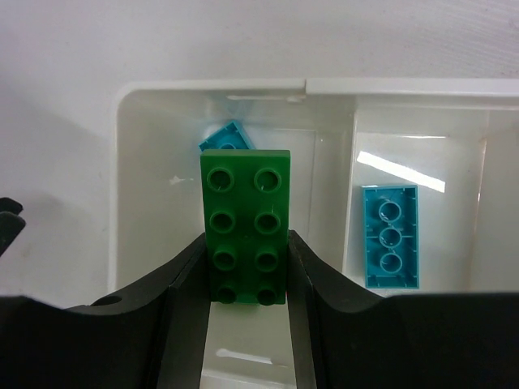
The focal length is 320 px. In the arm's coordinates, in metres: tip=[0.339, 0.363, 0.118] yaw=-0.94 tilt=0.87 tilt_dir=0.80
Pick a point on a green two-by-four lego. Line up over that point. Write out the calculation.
Green two-by-four lego: pixel (246, 223)
Where the gripper would land: (249, 238)
Offset right in the picture: about 0.005 m
Offset up in the picture: about 0.011 m
Picture right, in the arm's axes = (cos(yaw), sin(yaw)) = (cos(-0.94), sin(-0.94)) = (0.590, -0.808)
Picture up, in the arm's axes = (-sin(yaw), cos(yaw)) = (0.808, 0.590)
Move = offset right * picture right + offset up * picture up = 0.005 * (0.590, -0.808) + 0.011 * (0.808, 0.590) = (0.012, 0.002) m
Goal = tip + move = (0.339, 0.363) + (0.012, 0.002) = (0.351, 0.365) m
Length of the move = sqrt(0.012^2 + 0.002^2) = 0.012 m
Already lined up (within 0.02 m)? 0.012 < 0.02, so yes
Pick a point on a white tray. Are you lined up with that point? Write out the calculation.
White tray: pixel (122, 162)
Where the gripper would land: (249, 238)
Offset right in the picture: about -0.064 m
Offset up in the picture: about 0.037 m
Picture right, in the arm's axes = (cos(yaw), sin(yaw)) = (cos(-0.94), sin(-0.94)) = (0.590, -0.808)
Picture up, in the arm's axes = (-sin(yaw), cos(yaw)) = (0.808, 0.590)
Move = offset right * picture right + offset up * picture up = -0.064 * (0.590, -0.808) + 0.037 * (0.808, 0.590) = (-0.008, 0.074) m
Goal = tip + move = (0.339, 0.363) + (-0.008, 0.074) = (0.331, 0.437) m
Length of the move = sqrt((-0.008)^2 + 0.074^2) = 0.074 m
Lined up (within 0.02 m)? 0.074 >= 0.02, so no
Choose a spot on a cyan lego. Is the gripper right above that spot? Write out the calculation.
Cyan lego: pixel (225, 135)
Where the gripper would land: (249, 238)
Offset right in the picture: about -0.032 m
Offset up in the picture: about 0.061 m
Picture right, in the arm's axes = (cos(yaw), sin(yaw)) = (cos(-0.94), sin(-0.94)) = (0.590, -0.808)
Picture up, in the arm's axes = (-sin(yaw), cos(yaw)) = (0.808, 0.590)
Move = offset right * picture right + offset up * picture up = -0.032 * (0.590, -0.808) + 0.061 * (0.808, 0.590) = (0.030, 0.062) m
Goal = tip + move = (0.339, 0.363) + (0.030, 0.062) = (0.369, 0.425) m
Length of the move = sqrt(0.030^2 + 0.062^2) = 0.069 m
Lined up (within 0.02 m)? 0.069 >= 0.02, so no
